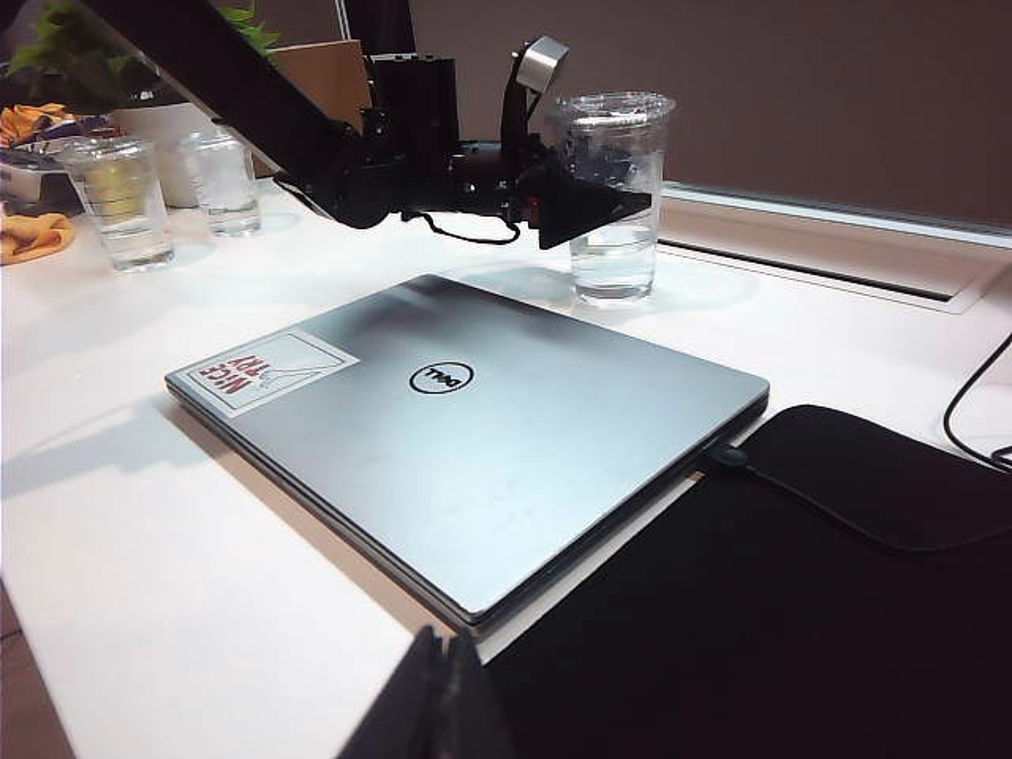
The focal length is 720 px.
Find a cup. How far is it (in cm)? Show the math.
Location: (114, 177)
Opposite edges: (102, 139), (129, 271)
Span in the image = sqrt((129 - 102)**2 + (271 - 139)**2) = 135 px
Actual span ~ 13.0 cm
Depth = focal length * actual span / span in the image = 720 * 13.0 / 135 = 69.3 cm
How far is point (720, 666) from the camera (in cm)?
26.3
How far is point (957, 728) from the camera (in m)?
0.234
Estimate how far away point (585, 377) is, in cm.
43.7
